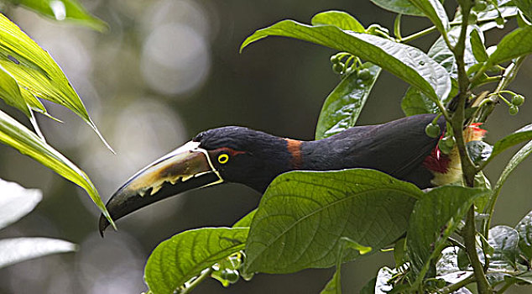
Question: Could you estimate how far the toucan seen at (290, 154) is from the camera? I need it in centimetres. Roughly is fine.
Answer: 86 cm

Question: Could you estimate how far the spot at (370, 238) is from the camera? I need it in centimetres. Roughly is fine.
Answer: 60 cm

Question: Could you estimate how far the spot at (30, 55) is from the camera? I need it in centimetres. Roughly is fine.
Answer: 54 cm

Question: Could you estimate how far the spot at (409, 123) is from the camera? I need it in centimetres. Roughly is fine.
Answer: 79 cm

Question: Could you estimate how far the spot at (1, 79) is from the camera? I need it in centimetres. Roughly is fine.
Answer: 50 cm

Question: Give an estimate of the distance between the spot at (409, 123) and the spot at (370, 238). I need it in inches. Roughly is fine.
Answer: 9 in

